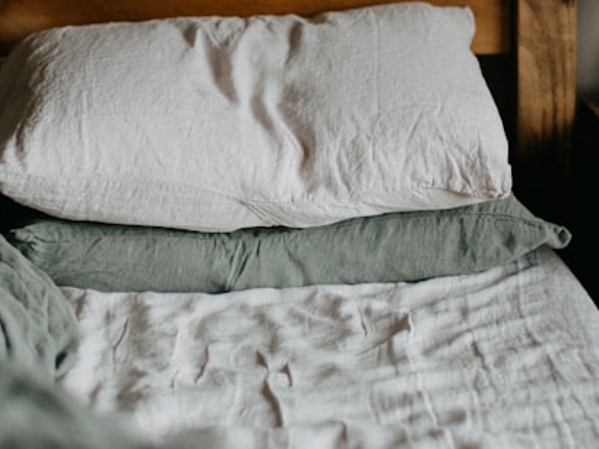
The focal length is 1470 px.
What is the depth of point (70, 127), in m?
1.795
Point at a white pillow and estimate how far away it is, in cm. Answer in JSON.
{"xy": [244, 122], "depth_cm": 181.9}
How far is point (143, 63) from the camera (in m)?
1.880
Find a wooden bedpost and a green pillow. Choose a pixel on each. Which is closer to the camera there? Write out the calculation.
Wooden bedpost: pixel (544, 40), depth ≈ 213.8 cm
Green pillow: pixel (288, 249), depth ≈ 181.2 cm
Comparison: 181.2 < 213.8
Closer to the camera: green pillow
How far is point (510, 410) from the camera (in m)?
1.497
